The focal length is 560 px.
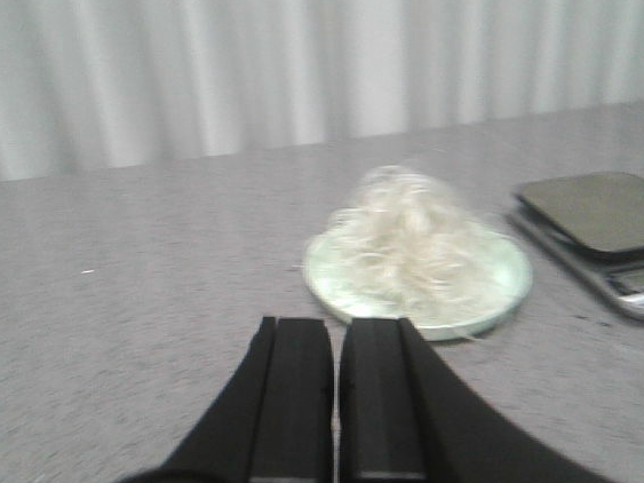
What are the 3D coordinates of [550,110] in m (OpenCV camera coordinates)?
(0.373, -0.213, 0.903)

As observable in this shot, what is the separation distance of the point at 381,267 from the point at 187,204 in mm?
312

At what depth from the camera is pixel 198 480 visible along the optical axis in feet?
0.229

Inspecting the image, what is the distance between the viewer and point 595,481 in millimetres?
66

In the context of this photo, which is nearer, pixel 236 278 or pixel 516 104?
pixel 236 278

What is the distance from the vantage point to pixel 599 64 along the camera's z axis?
2.927 feet

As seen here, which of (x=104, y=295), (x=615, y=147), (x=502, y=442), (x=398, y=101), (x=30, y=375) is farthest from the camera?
(x=398, y=101)

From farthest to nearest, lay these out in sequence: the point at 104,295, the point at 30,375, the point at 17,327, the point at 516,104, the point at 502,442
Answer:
1. the point at 516,104
2. the point at 104,295
3. the point at 17,327
4. the point at 30,375
5. the point at 502,442

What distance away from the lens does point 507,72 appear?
86.7 cm

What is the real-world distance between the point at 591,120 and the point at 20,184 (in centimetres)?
81.5

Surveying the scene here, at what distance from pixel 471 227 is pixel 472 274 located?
0.048m

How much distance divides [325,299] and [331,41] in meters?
0.478

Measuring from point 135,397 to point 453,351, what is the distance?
0.726 feet

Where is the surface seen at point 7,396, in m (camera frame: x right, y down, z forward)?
(-0.214, 0.105, 0.395)

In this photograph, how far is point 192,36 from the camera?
2.373ft

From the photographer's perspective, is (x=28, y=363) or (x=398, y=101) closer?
(x=28, y=363)

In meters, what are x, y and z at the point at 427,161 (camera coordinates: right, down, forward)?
(0.139, -0.105, 0.736)

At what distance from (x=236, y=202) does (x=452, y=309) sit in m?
0.327

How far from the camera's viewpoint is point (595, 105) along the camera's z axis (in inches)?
35.95

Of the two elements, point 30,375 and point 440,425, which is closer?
point 440,425

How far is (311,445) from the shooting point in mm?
80

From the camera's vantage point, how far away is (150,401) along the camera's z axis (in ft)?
1.252

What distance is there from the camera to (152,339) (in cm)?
44.0
